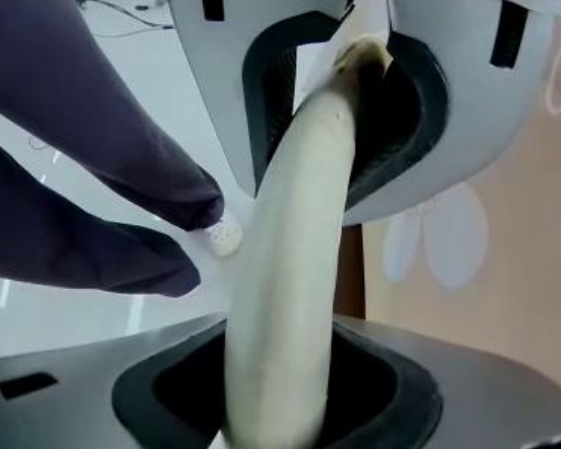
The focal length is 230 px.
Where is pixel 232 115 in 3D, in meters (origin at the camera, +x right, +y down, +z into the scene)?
(-0.021, -0.047, 0.091)

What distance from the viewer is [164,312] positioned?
0.705 meters

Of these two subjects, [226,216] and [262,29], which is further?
[226,216]

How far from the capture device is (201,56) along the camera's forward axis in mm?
68

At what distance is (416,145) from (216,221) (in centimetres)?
70.7

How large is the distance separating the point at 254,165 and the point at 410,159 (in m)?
0.075

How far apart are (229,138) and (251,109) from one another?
0.079 feet

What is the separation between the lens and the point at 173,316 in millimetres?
703

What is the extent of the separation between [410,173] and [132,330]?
2.964 feet

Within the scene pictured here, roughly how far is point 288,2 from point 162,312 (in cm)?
84.9

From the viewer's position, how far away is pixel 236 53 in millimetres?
64

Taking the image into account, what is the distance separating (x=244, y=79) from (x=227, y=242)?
698 mm

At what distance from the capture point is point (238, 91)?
0.255 feet

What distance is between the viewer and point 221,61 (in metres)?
0.068

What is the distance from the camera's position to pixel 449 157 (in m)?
0.065

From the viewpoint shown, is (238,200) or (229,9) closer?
(229,9)

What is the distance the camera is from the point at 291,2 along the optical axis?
46 mm

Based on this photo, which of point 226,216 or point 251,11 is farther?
point 226,216

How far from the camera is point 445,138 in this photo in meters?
0.061

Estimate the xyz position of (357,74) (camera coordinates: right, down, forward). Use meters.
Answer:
(0.038, -0.073, 0.096)

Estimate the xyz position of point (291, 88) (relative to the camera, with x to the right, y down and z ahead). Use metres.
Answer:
(0.005, -0.061, 0.092)
